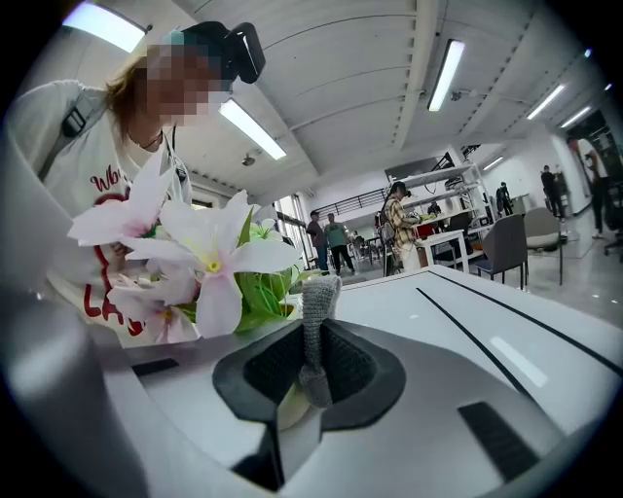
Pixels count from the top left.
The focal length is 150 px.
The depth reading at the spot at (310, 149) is 2.59 m.
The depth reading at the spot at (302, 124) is 1.83 m.
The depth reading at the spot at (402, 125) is 2.04 m.
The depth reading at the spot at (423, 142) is 2.64 m.
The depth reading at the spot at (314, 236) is 3.56 m.
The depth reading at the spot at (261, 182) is 3.29 m.
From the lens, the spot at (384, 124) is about 2.15 m away.
